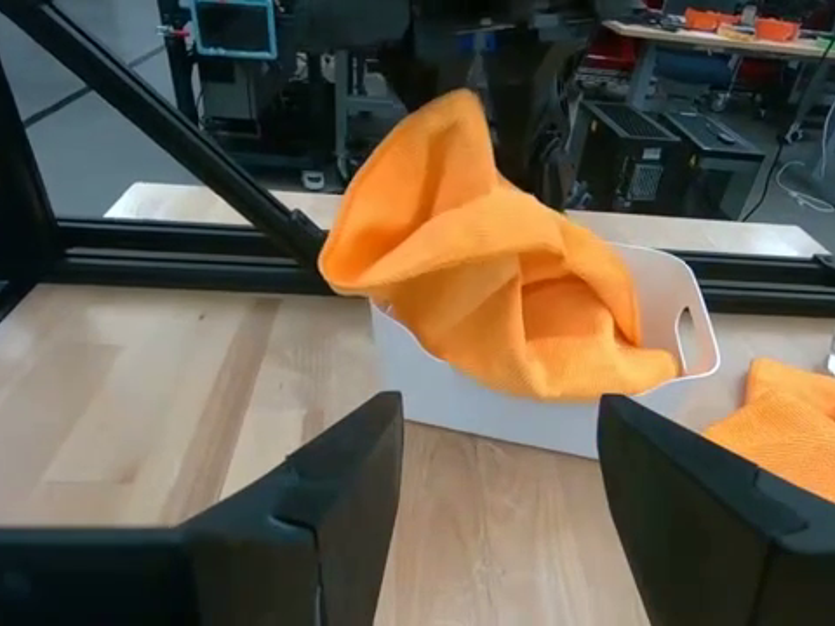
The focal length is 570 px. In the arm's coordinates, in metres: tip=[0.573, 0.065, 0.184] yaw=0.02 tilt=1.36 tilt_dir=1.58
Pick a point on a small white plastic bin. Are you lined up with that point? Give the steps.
Small white plastic bin: pixel (446, 400)
Where the gripper would land if it went straight down: below the picture
Error right in the picture ≈ -0.008 m
Error up in the picture ≈ 0.167 m
Picture right, in the arm's axes = (cos(yaw), sin(yaw)) = (cos(0.02), sin(0.02)) = (1.000, 0.020)
Picture up, in the arm's axes = (-sin(yaw), cos(yaw)) = (-0.020, 1.000)
Move = error right * picture right + error up * picture up = -0.008 * (1.000, 0.020) + 0.167 * (-0.020, 1.000) = (-0.011, 0.167) m
New position = tip + move = (0.573, 0.065) + (-0.011, 0.167) = (0.562, 0.232) m
Length of the move = sqrt((-0.011)^2 + 0.167^2) = 0.167 m
Lined up (within 0.02 m)? 0.167 >= 0.02, so no
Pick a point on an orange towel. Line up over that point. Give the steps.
Orange towel: pixel (505, 286)
Where the gripper would land if it went straight down: below the picture
Error right in the picture ≈ 0.017 m
Error up in the picture ≈ 0.162 m
Picture right, in the arm's axes = (cos(yaw), sin(yaw)) = (cos(0.02), sin(0.02)) = (1.000, 0.020)
Picture up, in the arm's axes = (-sin(yaw), cos(yaw)) = (-0.020, 1.000)
Move = error right * picture right + error up * picture up = 0.017 * (1.000, 0.020) + 0.162 * (-0.020, 1.000) = (0.014, 0.162) m
New position = tip + move = (0.573, 0.065) + (0.014, 0.162) = (0.587, 0.227) m
Length of the move = sqrt(0.014^2 + 0.162^2) = 0.163 m
Already lined up (within 0.02 m)? 0.163 >= 0.02, so no
